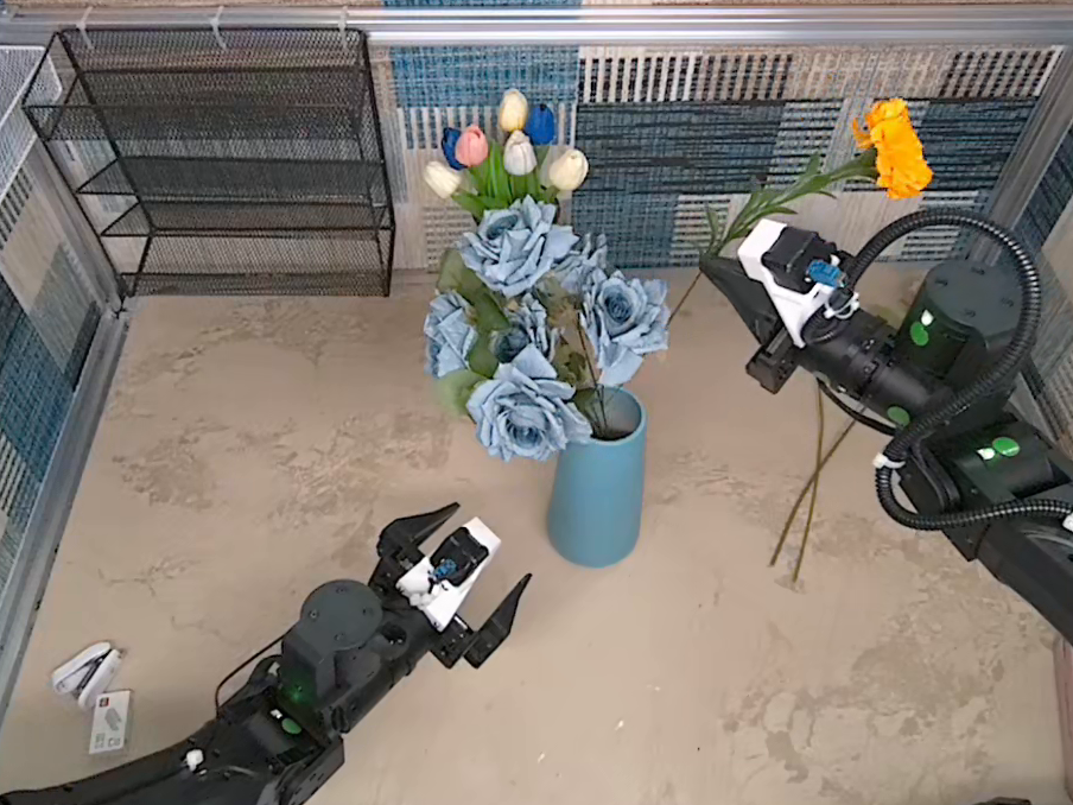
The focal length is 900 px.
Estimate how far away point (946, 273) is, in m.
0.555
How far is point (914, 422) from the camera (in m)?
0.603
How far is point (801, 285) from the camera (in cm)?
56.9
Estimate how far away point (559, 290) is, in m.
0.758
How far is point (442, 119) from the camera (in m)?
1.098
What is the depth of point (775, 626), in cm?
93.0
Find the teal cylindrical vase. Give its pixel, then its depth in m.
(597, 485), 0.837 m
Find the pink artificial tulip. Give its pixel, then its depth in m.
(471, 149), 0.932 m
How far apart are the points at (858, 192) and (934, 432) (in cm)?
71.8
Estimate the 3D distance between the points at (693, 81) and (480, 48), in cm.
25.8
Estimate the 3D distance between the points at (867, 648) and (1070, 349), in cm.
48.0
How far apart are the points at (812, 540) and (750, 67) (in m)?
0.548
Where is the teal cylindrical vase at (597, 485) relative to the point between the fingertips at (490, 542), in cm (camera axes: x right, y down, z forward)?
9.9, -4.8, 2.6
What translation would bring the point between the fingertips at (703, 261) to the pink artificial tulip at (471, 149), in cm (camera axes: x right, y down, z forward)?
-19.0, -14.3, 23.3
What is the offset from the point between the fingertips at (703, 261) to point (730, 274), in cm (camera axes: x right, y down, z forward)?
1.4, 1.3, -3.0
